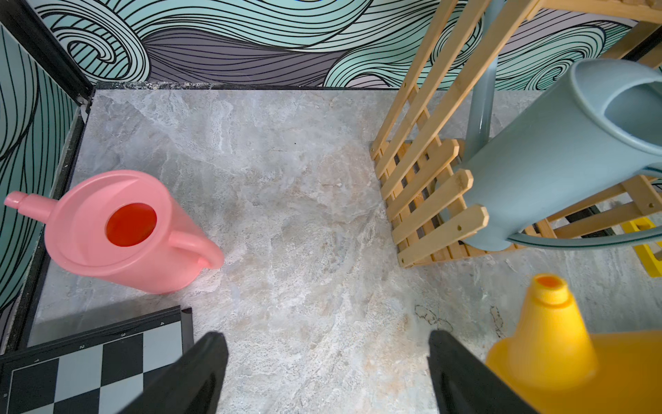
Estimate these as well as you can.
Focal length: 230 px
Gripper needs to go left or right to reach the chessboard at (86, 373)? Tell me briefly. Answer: With respect to the fingers, the chessboard at (86, 373) is located on the left.
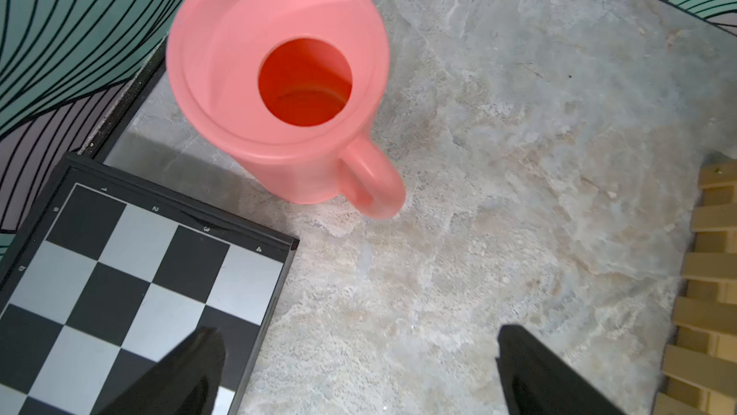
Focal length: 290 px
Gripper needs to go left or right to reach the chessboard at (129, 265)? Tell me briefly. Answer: With respect to the fingers, the chessboard at (129, 265) is located on the left.
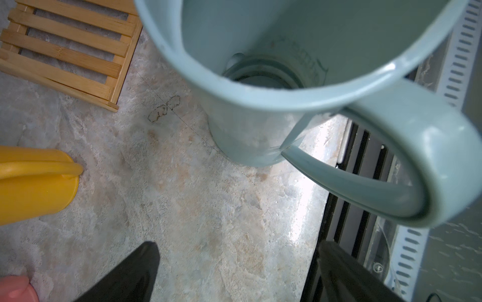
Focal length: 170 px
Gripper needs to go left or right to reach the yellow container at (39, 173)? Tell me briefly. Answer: With respect to the fingers, the yellow container at (39, 173) is located on the left.
